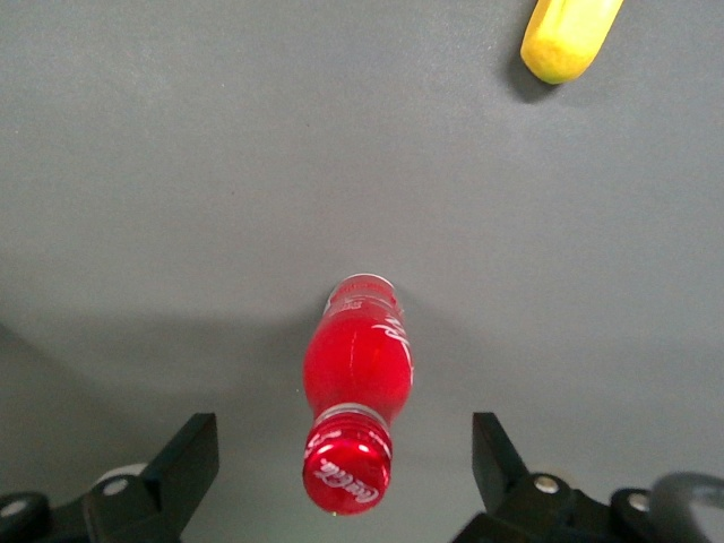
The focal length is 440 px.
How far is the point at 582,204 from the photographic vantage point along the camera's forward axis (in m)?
0.30

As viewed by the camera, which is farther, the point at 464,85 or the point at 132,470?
the point at 132,470

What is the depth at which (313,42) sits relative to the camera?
0.28 metres

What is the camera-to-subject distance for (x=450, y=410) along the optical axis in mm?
327

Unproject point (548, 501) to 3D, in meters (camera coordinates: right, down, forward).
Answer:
(0.037, 0.047, 0.089)

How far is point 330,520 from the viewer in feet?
1.13

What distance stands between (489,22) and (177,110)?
0.695ft

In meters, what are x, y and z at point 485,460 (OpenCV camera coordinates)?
(0.032, 0.051, 0.118)

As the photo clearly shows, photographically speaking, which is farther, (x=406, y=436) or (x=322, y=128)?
(x=406, y=436)

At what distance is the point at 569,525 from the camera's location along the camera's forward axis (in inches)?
3.42

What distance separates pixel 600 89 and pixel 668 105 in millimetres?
48

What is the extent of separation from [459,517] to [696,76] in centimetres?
36.1

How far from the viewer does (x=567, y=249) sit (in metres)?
0.31

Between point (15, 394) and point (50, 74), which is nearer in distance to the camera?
point (50, 74)

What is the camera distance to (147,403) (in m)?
0.32

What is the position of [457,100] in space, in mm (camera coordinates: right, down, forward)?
(60, -114, 287)

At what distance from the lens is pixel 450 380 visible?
0.32m

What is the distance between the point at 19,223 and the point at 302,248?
0.644 ft

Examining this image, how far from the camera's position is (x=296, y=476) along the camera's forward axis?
33.6cm

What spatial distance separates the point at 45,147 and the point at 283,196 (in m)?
0.16

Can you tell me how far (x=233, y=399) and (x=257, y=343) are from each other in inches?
1.92
